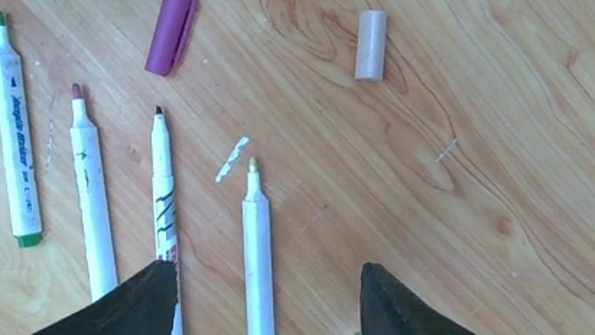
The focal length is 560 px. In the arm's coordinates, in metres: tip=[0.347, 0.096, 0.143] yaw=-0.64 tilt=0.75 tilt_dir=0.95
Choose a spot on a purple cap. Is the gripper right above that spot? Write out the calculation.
Purple cap: pixel (176, 9)
Going straight down, the gripper lands at: (281, 213)
Gap right in the picture ≈ -0.047 m
Gap up in the picture ≈ 0.096 m
Picture right, in the arm's axes = (cos(yaw), sin(yaw)) = (cos(-0.64), sin(-0.64)) = (0.802, -0.597)
Picture up, in the arm's axes = (-sin(yaw), cos(yaw)) = (0.597, 0.802)
Move = gap right × picture right + gap up × picture up = -0.047 × (0.802, -0.597) + 0.096 × (0.597, 0.802) = (0.020, 0.105) m
New position = tip + move = (0.347, 0.096) + (0.020, 0.105) = (0.367, 0.201) m
Length of the move = √(0.020² + 0.105²) = 0.107 m
Lined up (within 0.02 m)? 0.107 ≥ 0.02, so no
